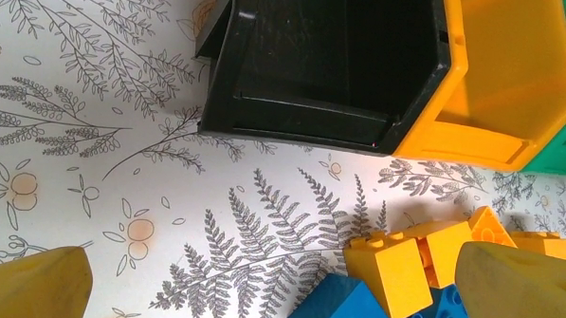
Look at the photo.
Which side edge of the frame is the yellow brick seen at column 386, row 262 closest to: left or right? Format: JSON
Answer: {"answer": "right"}
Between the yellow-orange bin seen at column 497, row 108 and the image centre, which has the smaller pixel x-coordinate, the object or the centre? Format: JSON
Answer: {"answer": "the centre"}
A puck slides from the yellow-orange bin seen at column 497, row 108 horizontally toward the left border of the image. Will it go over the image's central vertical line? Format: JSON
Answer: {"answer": "yes"}
